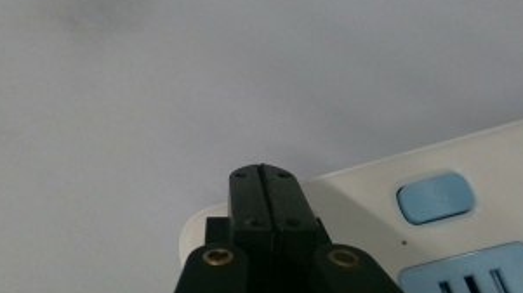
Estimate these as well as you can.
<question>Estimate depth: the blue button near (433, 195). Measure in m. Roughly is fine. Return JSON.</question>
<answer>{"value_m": 0.10}</answer>
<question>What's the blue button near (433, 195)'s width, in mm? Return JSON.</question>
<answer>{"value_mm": 12}</answer>
